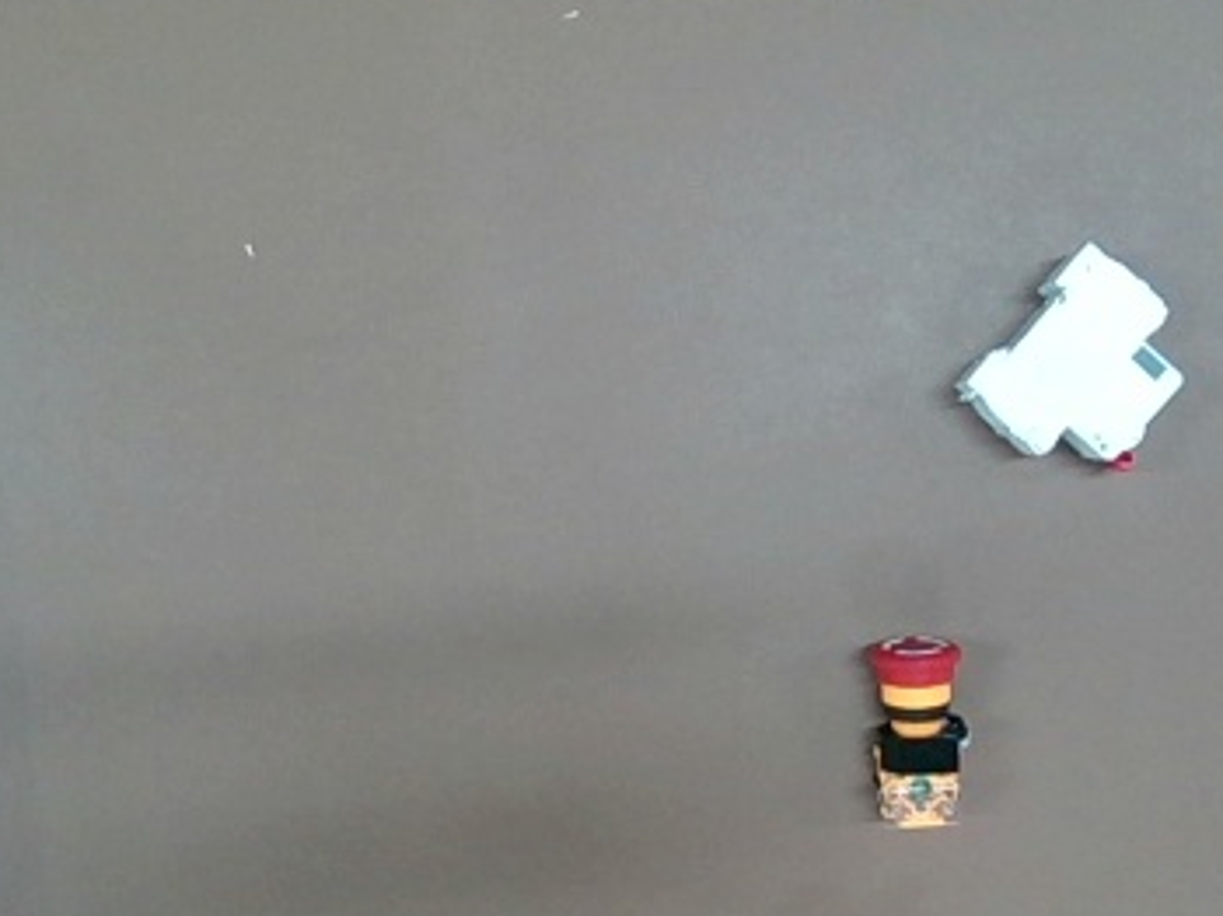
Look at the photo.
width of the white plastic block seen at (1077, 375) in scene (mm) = 80
